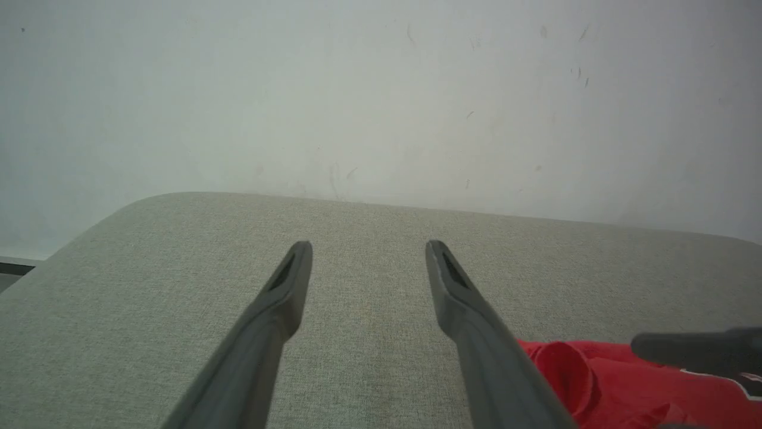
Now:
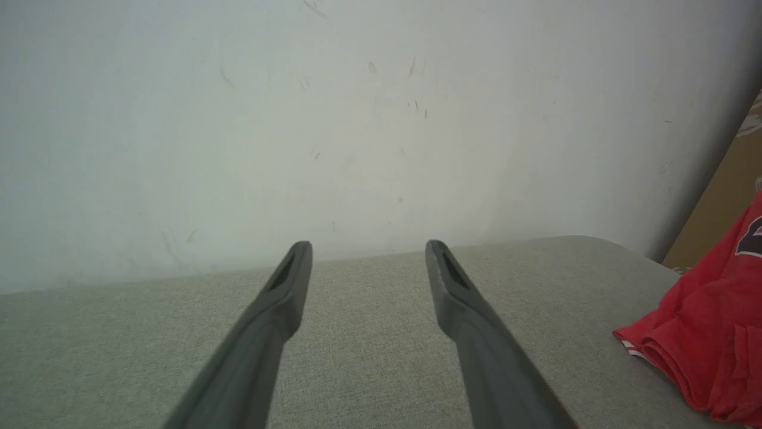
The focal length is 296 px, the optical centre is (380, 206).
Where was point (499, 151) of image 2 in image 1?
[659, 131]
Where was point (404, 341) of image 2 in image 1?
[555, 279]
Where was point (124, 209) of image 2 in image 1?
[307, 141]
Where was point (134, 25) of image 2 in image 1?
out of view
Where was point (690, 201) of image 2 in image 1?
out of view
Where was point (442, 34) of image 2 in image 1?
[623, 0]
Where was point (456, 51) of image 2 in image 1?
[635, 19]
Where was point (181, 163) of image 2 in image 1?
[356, 108]
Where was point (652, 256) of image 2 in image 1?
out of view
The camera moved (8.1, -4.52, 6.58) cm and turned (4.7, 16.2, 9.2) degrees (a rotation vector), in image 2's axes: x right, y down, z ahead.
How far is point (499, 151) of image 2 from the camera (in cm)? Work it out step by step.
Same point in image 1: (659, 131)
Lens distortion: too large to triangulate
Estimated depth ≈ 57.6 cm
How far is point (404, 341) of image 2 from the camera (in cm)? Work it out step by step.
Same point in image 1: (555, 279)
Lens distortion: small
Without the rotation = (555, 279) rotated by (-4.7, -16.2, -9.2) degrees = (468, 275)
Parallax in y = 275 - 341 = -66 px
Pixels from centre = 275 - 206 = 69 px
Depth = (focal length · move down - pixels from centre · move ahead) / parallax = (296 · (-4.52) - 69 · 6.58) / (-66) = (-1337.92 - 454.02) / (-66) = -1791.94 / (-66) = 27.2 cm
